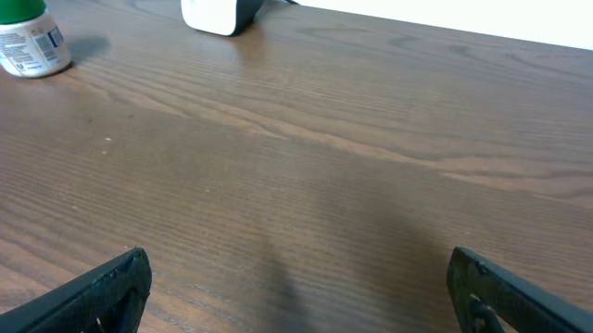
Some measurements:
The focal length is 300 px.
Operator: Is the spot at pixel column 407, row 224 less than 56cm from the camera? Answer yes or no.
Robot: yes
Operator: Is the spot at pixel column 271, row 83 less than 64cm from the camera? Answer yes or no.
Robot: yes
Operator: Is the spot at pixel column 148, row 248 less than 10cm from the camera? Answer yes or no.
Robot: no
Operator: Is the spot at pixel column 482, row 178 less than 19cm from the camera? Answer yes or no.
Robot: no
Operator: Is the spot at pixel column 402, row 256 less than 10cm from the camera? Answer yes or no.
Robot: no
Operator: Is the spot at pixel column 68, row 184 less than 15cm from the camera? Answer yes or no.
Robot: no
